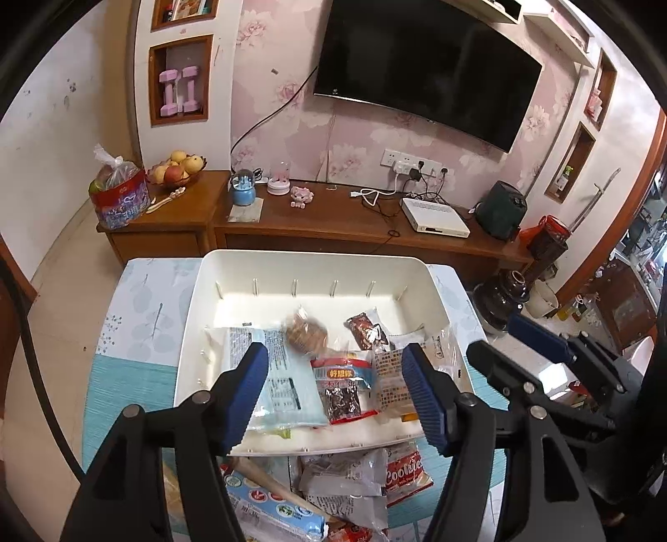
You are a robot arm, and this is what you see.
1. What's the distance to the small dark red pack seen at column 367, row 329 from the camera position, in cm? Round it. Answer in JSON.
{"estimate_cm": 36}
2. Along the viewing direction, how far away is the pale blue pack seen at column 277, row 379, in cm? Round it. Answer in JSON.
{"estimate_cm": 27}
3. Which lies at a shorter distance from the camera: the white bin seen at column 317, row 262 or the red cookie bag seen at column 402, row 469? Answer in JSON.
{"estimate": "red cookie bag"}
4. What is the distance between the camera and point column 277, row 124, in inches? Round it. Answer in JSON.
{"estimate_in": 38}
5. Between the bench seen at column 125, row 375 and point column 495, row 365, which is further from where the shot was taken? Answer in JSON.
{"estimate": "bench seen at column 125, row 375"}
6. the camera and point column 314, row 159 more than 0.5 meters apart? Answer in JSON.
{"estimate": true}
